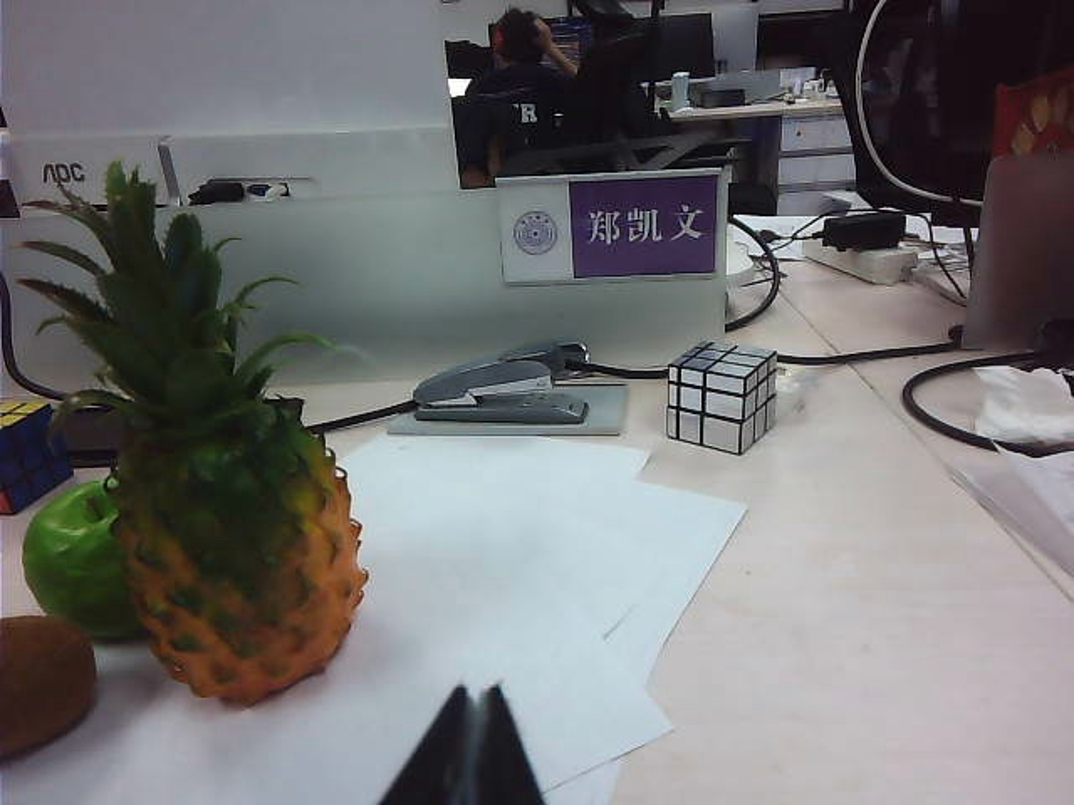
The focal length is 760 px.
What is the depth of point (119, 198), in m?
0.28
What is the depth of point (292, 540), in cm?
31.1
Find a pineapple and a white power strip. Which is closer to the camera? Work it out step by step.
Pineapple: at (237, 532), depth ≈ 29.8 cm
White power strip: at (885, 267), depth ≈ 85.4 cm
Depths: 29.8 < 85.4
Closer: pineapple
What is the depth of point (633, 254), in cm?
63.0
